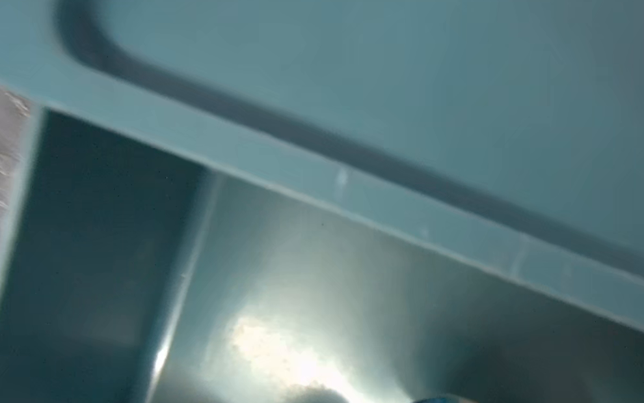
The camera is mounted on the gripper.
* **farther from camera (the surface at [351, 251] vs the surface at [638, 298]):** surface at [351, 251]
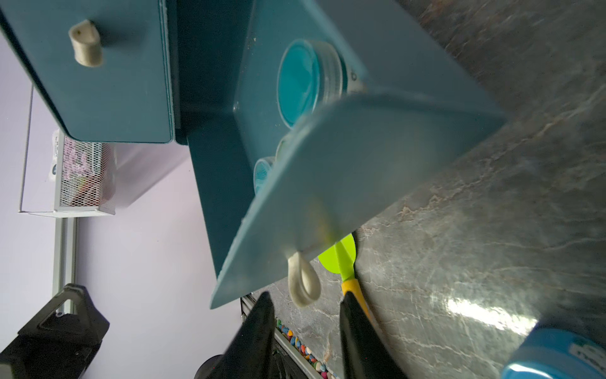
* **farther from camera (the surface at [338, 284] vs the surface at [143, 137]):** surface at [338, 284]
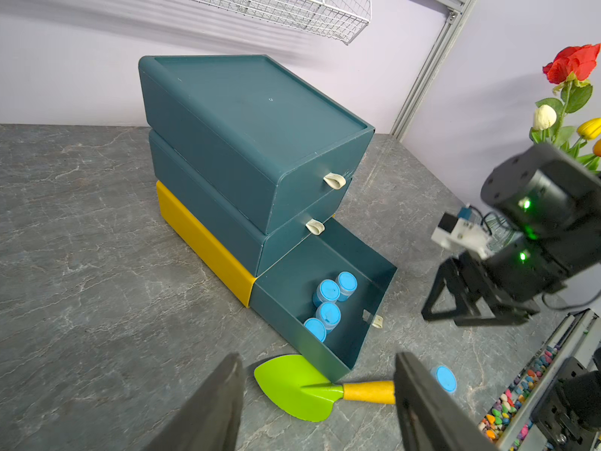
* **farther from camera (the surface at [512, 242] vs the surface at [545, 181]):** surface at [512, 242]
